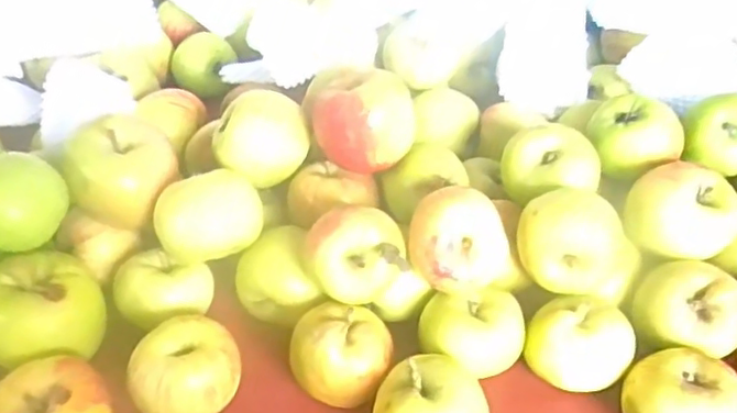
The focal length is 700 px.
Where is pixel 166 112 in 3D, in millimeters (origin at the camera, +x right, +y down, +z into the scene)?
(-153, -71, 529)

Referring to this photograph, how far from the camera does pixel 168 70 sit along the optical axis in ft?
2.098

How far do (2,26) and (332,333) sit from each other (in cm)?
43.4

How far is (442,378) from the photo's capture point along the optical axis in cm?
38.1

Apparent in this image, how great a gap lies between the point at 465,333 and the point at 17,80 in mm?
423

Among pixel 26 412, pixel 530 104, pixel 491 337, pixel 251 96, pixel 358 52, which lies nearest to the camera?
pixel 26 412

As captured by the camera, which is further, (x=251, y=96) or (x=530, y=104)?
(x=530, y=104)

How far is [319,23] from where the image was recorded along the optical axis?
0.689m

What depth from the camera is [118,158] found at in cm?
44.0

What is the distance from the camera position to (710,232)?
445 millimetres

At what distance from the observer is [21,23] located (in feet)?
2.013

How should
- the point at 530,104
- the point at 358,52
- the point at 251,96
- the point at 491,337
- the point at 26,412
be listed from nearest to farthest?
the point at 26,412, the point at 491,337, the point at 251,96, the point at 530,104, the point at 358,52

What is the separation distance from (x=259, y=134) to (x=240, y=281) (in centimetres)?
9.9

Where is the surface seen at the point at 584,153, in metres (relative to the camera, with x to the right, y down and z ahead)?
(0.145, -0.036, 0.468)

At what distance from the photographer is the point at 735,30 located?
0.619 m

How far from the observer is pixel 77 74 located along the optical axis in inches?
20.40

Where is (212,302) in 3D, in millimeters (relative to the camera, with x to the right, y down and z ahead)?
(-106, 65, 473)

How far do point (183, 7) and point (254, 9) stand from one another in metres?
0.068

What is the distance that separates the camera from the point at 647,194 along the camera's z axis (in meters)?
0.455

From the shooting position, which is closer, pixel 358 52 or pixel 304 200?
pixel 304 200

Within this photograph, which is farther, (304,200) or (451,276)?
(304,200)

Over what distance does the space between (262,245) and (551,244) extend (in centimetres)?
18.0

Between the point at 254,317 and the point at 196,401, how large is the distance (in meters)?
0.081
